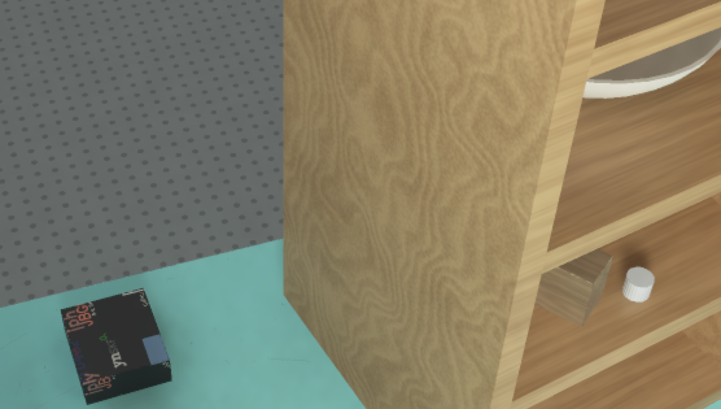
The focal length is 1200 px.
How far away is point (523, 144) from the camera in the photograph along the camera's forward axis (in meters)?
0.604

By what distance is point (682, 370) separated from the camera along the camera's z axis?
953 mm

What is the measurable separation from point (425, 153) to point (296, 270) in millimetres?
291

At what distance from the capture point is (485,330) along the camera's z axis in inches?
27.96

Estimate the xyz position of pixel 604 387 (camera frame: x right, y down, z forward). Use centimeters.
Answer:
(19.1, 14.3, 93.8)

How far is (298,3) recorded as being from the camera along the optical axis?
779 mm

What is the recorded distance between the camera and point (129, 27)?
269.3 centimetres

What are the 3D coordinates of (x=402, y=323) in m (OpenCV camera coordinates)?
(0.029, 0.081, 0.814)

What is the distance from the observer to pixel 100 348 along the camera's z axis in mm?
927

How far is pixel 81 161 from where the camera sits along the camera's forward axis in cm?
238.1

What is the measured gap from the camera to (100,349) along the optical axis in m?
0.926

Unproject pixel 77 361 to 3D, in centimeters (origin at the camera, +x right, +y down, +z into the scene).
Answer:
(-21.8, 12.1, 91.7)

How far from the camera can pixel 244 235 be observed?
225.9cm
